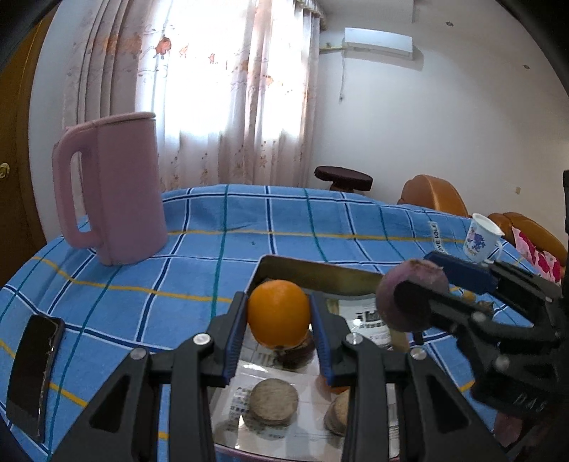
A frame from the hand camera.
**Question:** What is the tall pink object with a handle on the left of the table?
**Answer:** A pink jug

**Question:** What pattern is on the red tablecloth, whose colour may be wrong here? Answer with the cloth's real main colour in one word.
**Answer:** Blue

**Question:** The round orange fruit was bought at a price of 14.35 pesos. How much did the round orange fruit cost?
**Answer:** 14.35 pesos

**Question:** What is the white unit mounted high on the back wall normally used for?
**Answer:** It is used to cool the air in the room.

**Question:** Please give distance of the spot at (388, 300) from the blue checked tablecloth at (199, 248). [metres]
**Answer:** 0.280

